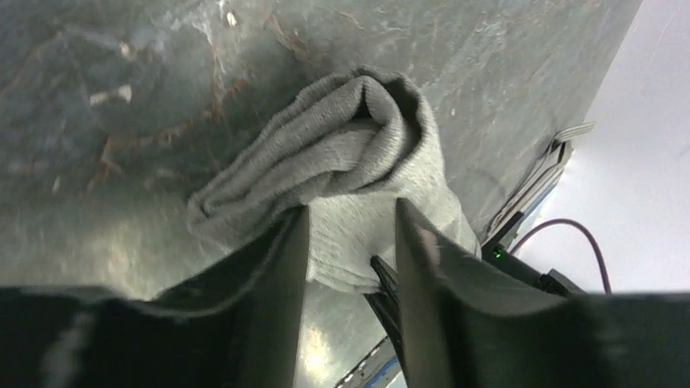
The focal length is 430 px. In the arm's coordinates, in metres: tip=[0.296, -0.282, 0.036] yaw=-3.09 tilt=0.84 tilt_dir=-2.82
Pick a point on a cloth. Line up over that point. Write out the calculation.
Cloth: pixel (343, 154)
Going straight down, the gripper lands at: (298, 172)
Error right in the image ≈ 0.000 m
Error up in the image ≈ 0.021 m
Image right, in the arm's axes = (cos(yaw), sin(yaw)) = (cos(-3.09), sin(-3.09)) = (-0.999, -0.052)
Image up, in the arm's axes = (-sin(yaw), cos(yaw)) = (0.052, -0.999)
Move = error right · image right + error up · image up = 0.000 · (-0.999, -0.052) + 0.021 · (0.052, -0.999) = (0.001, -0.021) m
Target = tip + move = (0.296, -0.282) + (0.001, -0.021) = (0.297, -0.303) m
Distance to move = √(0.001² + (-0.021)²) = 0.021 m
Lined up already (within 0.02 m)? 0.021 ≥ 0.02, so no
